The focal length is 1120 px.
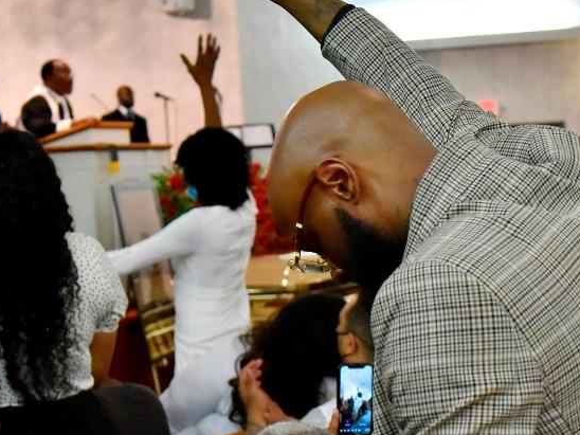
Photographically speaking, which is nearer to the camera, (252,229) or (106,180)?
(252,229)

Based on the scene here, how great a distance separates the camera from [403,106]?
4.26 ft

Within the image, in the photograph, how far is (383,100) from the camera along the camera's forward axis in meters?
1.15

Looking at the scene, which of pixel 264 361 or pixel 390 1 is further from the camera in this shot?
pixel 390 1

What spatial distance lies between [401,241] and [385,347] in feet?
0.42

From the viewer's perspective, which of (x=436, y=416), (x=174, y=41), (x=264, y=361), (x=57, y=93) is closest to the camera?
(x=436, y=416)

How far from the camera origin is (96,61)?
36.5 feet

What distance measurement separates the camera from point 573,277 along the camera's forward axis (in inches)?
42.4

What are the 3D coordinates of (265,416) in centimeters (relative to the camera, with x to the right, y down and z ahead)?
(-6, 47, 267)

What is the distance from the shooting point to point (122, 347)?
195 inches

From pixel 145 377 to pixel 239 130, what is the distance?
14.9 feet

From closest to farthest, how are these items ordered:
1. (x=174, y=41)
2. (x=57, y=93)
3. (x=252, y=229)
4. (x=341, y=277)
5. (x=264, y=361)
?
(x=341, y=277) < (x=264, y=361) < (x=252, y=229) < (x=57, y=93) < (x=174, y=41)

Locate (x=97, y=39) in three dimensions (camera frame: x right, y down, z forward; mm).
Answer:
(-1927, -1790, 11138)

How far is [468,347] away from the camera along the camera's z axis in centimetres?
99

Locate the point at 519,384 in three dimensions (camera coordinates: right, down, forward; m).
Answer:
(0.20, 0.15, 1.00)

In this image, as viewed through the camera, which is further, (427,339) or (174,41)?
(174,41)

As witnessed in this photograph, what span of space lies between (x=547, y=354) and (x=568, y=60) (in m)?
12.8

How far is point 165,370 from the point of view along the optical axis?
4927mm

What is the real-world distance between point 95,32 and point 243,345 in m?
8.46

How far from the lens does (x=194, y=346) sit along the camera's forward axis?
12.9 ft

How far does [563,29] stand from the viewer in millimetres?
12667

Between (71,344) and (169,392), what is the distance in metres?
1.04

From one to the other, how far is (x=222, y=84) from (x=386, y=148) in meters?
9.62
